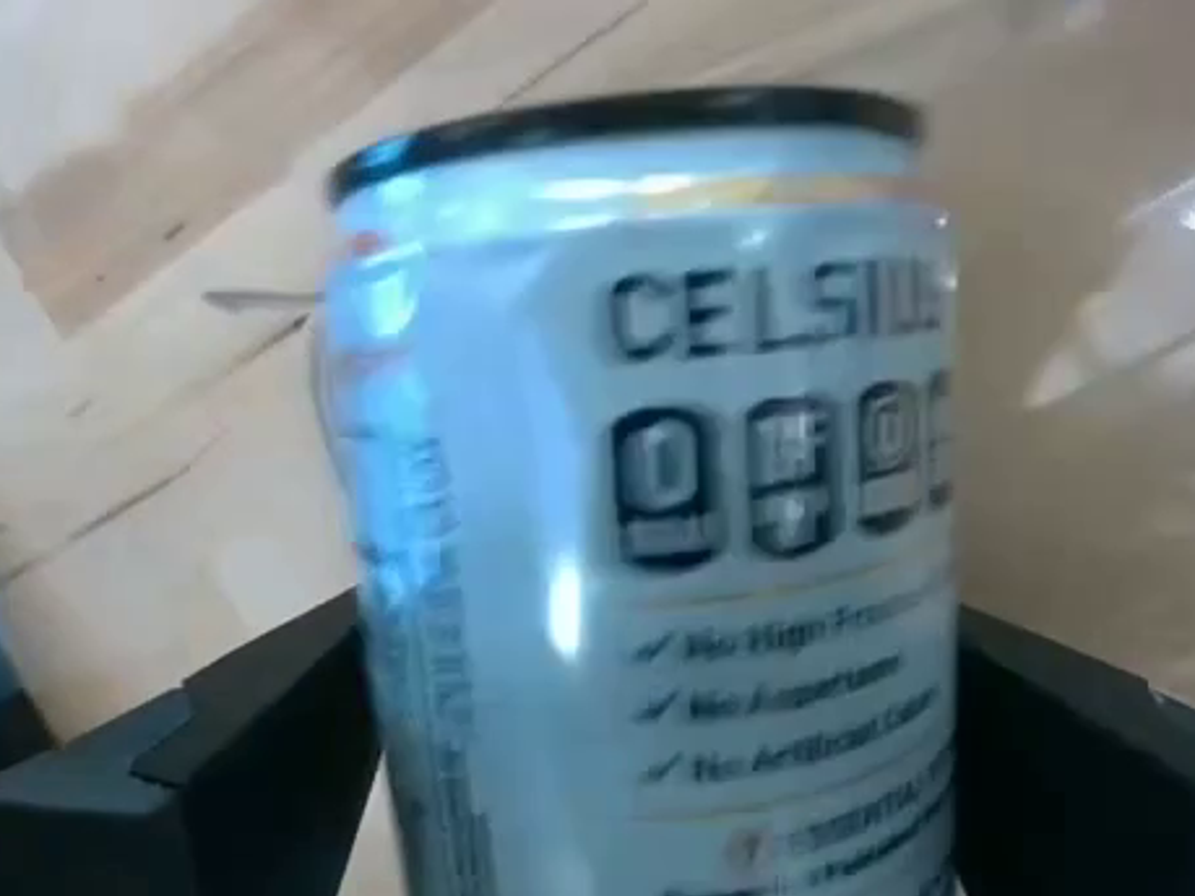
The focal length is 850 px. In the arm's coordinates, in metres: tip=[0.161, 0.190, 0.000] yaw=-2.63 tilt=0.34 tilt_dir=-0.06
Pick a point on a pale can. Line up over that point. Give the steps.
Pale can: pixel (644, 550)
Where the gripper would land: (648, 623)
Error right in the picture ≈ 0.010 m
Error up in the picture ≈ 0.022 m
Picture right, in the arm's axes = (cos(yaw), sin(yaw)) = (cos(-2.63), sin(-2.63)) = (-0.872, -0.490)
Picture up, in the arm's axes = (-sin(yaw), cos(yaw)) = (0.490, -0.872)
Move = error right × picture right + error up × picture up = 0.010 × (-0.872, -0.490) + 0.022 × (0.490, -0.872) = (0.002, -0.024) m
New position = tip + move = (0.161, 0.190) + (0.002, -0.024) = (0.163, 0.166) m
Length of the move = √(0.002² + (-0.024)²) = 0.024 m
Lined up already (within 0.02 m)? 0.024 ≥ 0.02, so no
